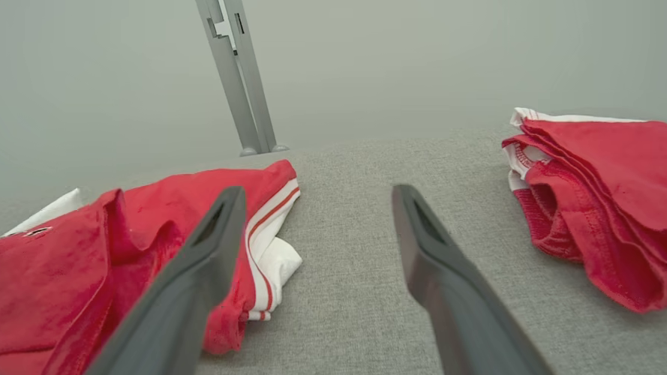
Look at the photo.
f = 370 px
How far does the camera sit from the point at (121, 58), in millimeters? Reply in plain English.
Measured from the camera, the point at (121, 58) is 663 millimeters away.
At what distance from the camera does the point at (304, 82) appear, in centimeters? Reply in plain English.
In this image, the depth of the point at (304, 82) is roughly 69.4 centimeters.
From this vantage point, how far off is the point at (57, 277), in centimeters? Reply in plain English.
From where the picture was taken, the point at (57, 277) is about 20.3 centimeters away.
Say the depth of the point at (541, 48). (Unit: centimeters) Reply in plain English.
The z-distance from the camera to the point at (541, 48) is 67.7 centimeters.
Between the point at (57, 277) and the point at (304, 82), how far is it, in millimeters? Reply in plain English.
The point at (304, 82) and the point at (57, 277) are 562 millimeters apart.
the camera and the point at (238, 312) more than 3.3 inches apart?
Yes
